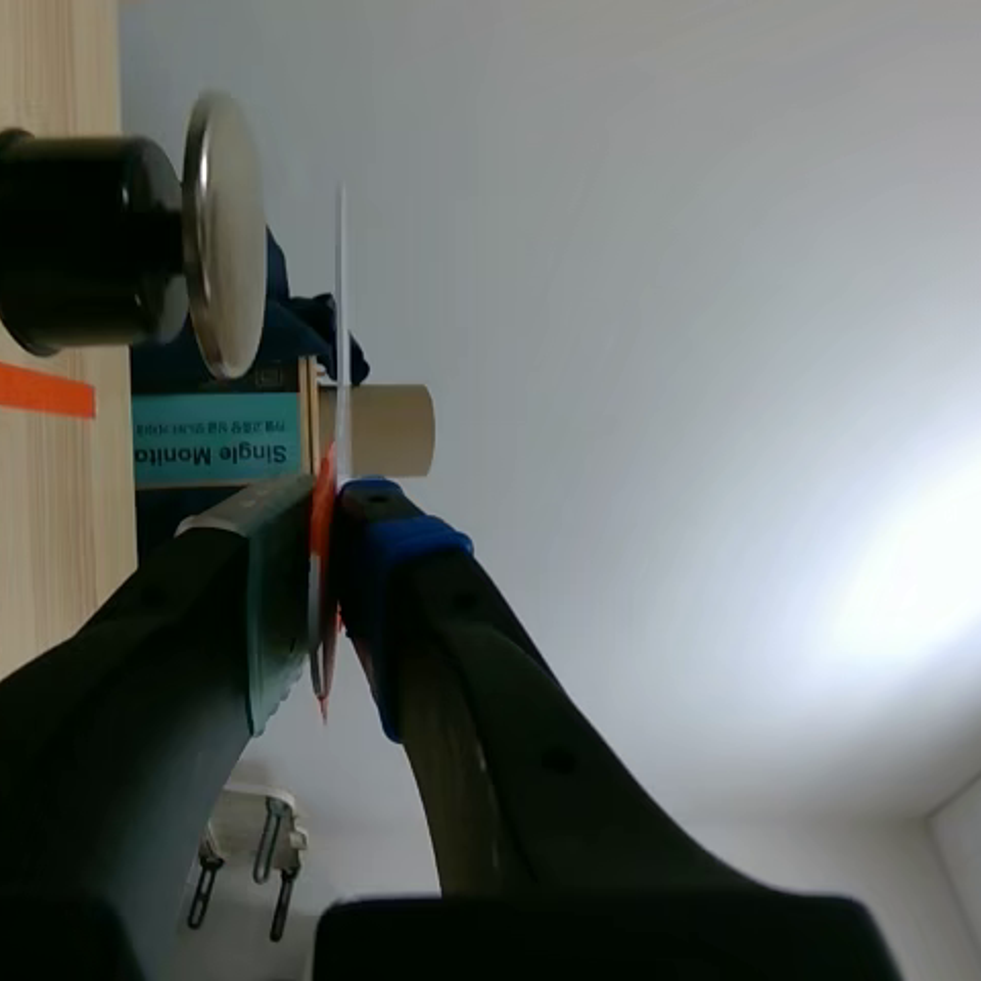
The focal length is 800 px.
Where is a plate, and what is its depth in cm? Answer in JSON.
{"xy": [225, 234], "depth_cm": 13.2}
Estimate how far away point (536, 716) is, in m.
0.071
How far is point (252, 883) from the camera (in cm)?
234.6
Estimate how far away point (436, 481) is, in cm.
130.8
